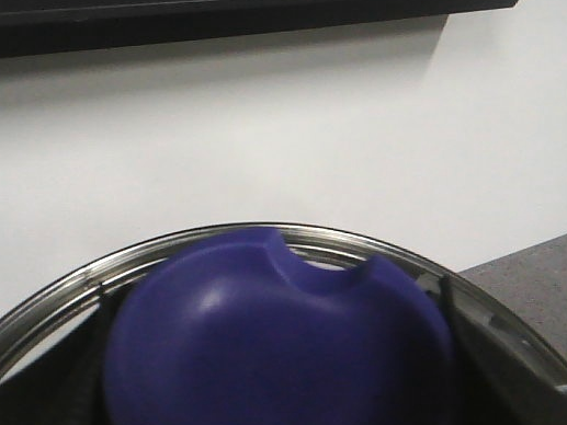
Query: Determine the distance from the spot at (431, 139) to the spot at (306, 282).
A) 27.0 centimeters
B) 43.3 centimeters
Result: B)
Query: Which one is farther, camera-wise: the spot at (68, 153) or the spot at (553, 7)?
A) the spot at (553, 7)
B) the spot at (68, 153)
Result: A)
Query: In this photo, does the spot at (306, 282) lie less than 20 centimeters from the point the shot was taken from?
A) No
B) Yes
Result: B)
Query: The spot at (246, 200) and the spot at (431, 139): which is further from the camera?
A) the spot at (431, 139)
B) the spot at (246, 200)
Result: A)
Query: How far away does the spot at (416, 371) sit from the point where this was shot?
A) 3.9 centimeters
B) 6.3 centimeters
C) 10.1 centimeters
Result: C)
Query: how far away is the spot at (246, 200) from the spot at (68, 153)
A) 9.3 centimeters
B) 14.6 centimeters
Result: B)
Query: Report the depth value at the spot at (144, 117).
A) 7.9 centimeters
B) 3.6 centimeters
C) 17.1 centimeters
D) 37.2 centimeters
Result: D)
